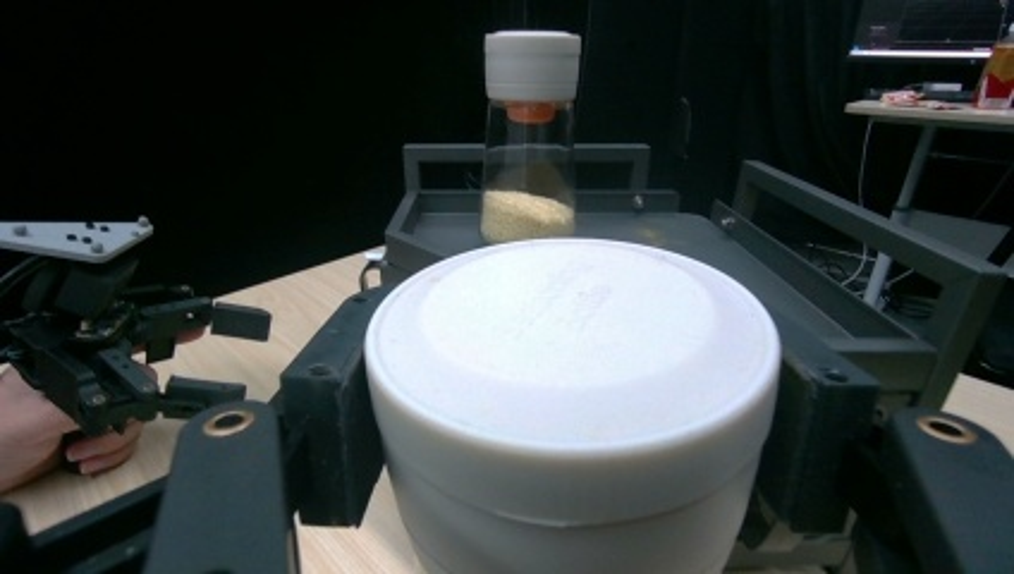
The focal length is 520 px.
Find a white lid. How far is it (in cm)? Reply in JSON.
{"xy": [572, 347], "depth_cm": 7.0}
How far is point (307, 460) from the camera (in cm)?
7.1
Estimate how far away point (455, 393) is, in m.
0.06
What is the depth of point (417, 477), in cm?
6.6
